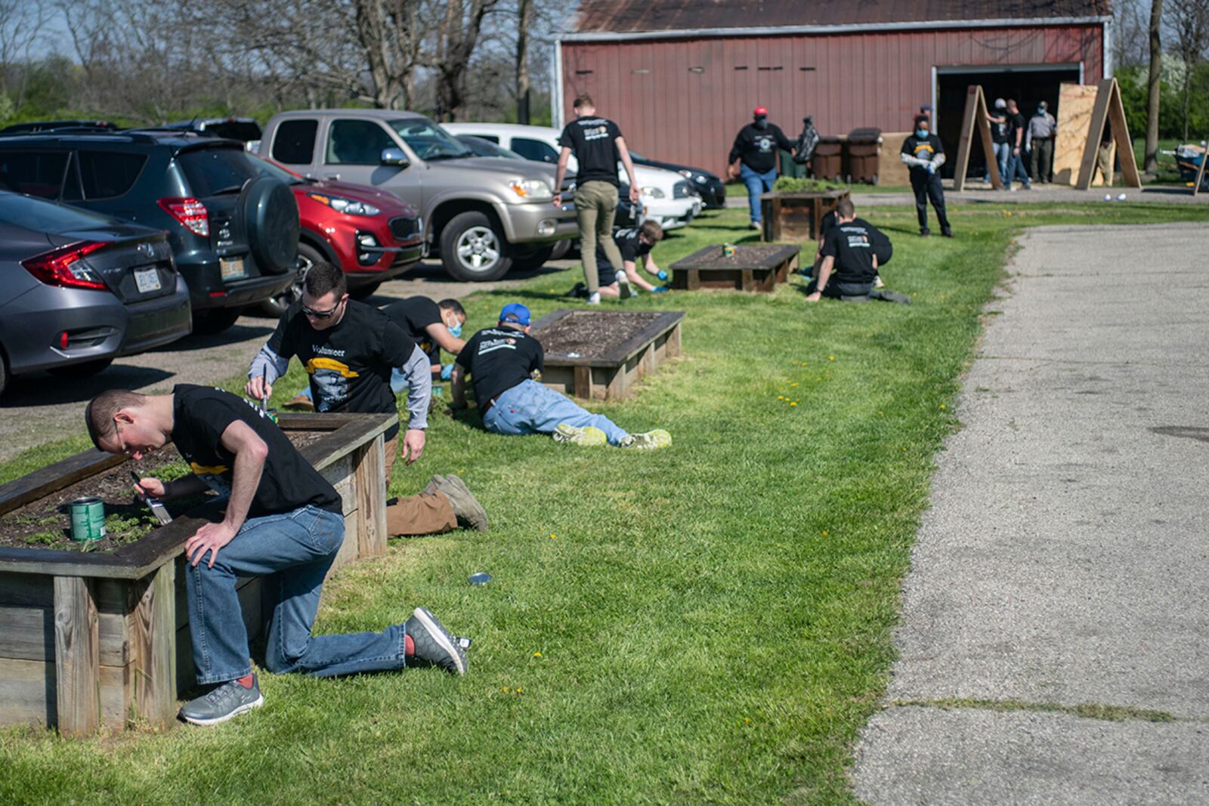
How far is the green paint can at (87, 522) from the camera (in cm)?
455.5
